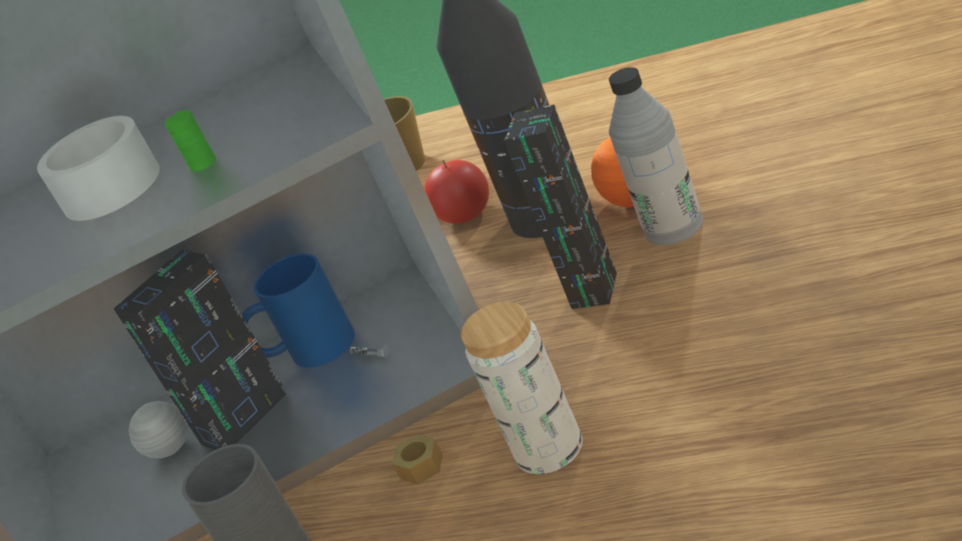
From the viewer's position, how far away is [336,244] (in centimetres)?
140.8

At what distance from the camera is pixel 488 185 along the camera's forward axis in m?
1.500

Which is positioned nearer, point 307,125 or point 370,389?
point 307,125

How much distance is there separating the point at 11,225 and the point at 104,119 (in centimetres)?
13.0

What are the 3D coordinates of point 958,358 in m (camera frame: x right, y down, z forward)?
(0.389, 0.071, 1.070)

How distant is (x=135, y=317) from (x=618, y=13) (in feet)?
9.417

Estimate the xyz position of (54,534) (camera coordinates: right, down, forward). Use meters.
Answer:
(-0.416, 0.258, 1.284)

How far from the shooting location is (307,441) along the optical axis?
1.260 m

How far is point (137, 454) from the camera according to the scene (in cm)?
134.2

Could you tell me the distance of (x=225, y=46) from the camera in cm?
127.5

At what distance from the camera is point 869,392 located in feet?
3.524

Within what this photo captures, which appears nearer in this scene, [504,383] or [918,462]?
[918,462]

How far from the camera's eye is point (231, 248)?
4.493 feet

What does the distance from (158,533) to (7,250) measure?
29.5cm

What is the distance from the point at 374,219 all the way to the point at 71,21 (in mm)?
372

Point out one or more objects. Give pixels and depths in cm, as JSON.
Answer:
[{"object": "cylinder", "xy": [190, 140], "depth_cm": 113.6}, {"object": "mug", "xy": [302, 311], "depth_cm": 131.8}]

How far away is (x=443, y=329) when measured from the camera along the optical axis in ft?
4.362

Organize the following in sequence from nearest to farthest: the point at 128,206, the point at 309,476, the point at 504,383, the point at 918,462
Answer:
the point at 918,462 → the point at 504,383 → the point at 128,206 → the point at 309,476
